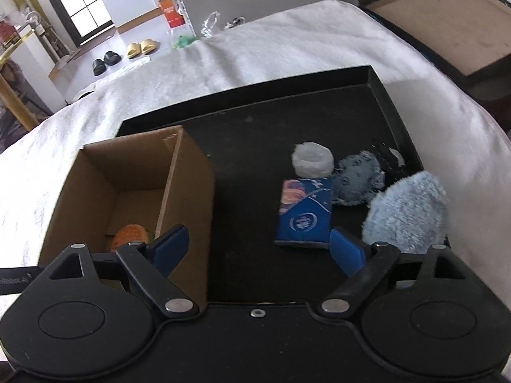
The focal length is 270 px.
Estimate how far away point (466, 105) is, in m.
0.283
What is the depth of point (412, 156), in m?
0.253
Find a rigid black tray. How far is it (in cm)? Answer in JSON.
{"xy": [387, 101], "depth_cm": 30.2}
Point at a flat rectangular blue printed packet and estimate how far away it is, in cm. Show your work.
Position in the image: (305, 212)
Edges: (279, 209), (331, 213)
Size in the image = √((331 − 279)² + (213 − 209)²) = 52 px
Physical size ≈ 5.1 cm
Distance = focal length × physical size ÷ size in the image = 270 × 5.1 ÷ 52 = 26.5 cm
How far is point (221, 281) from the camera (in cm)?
24.2
